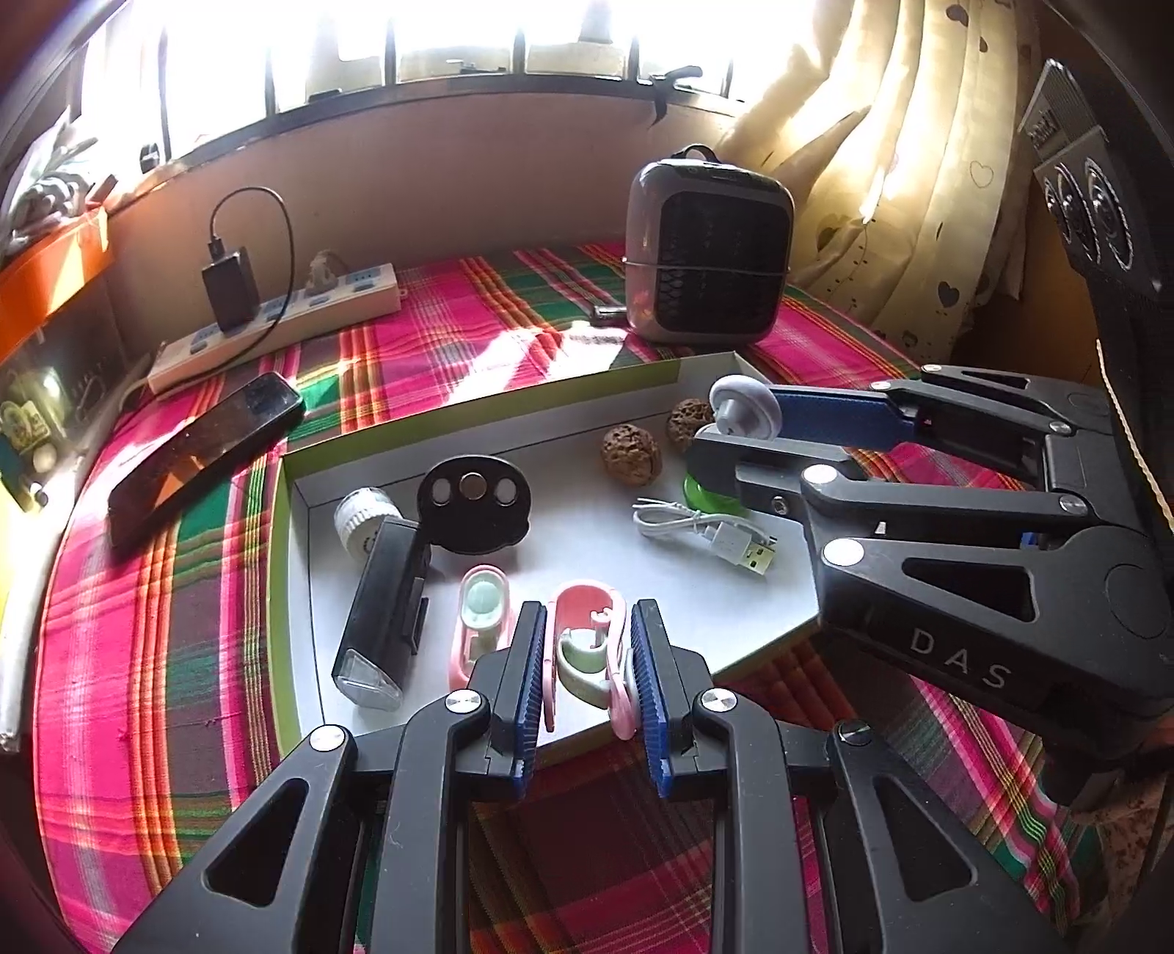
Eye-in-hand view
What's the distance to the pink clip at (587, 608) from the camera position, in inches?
4.6 inches

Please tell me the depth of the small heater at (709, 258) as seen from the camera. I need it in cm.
25.4 centimetres

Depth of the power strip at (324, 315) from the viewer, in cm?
30.6 centimetres

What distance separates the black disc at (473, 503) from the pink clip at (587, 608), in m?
0.079 metres

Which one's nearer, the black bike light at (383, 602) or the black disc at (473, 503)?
the black bike light

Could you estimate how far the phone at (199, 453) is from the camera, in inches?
7.8 inches

